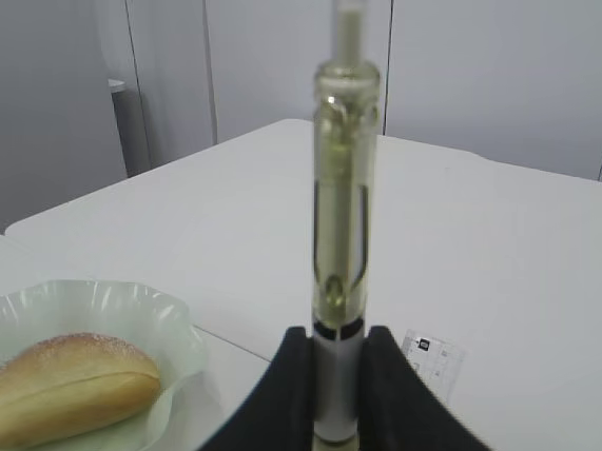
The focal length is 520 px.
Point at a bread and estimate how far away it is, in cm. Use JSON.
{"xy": [76, 384], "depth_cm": 33.9}
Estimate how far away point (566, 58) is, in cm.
85.3
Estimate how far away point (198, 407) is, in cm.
39.3
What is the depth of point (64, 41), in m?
1.186
